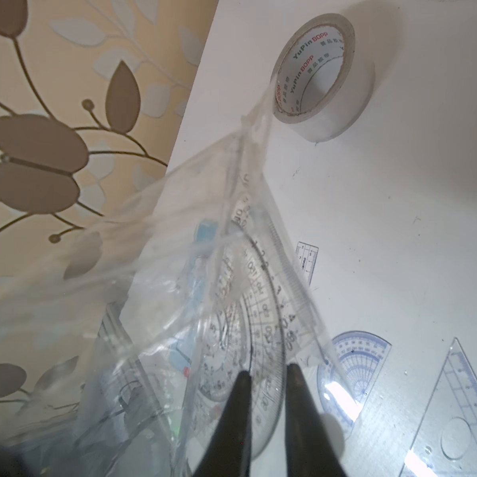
[request] Please state the horizontal and vertical adjustment that aligns the gripper's axis with the tape roll seen at x=323, y=70.
[reply] Move the gripper 65 mm to the right and 106 mm up.
[request] Tell me the along-axis distance from the gripper's tips to the tape roll seen at x=323, y=70.
[reply] 277 mm ahead.
